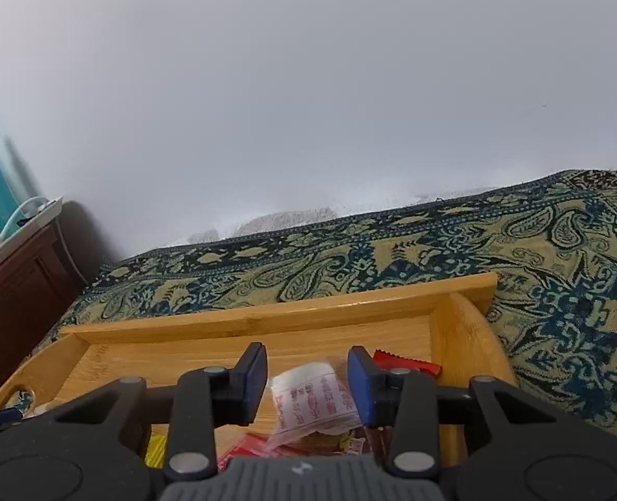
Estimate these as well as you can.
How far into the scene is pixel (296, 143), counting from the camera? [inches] 17.1 inches
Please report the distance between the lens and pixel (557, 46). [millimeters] 313 millimeters
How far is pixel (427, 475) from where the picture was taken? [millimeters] 53 millimeters
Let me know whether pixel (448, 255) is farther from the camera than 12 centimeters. yes
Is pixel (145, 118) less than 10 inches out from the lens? no
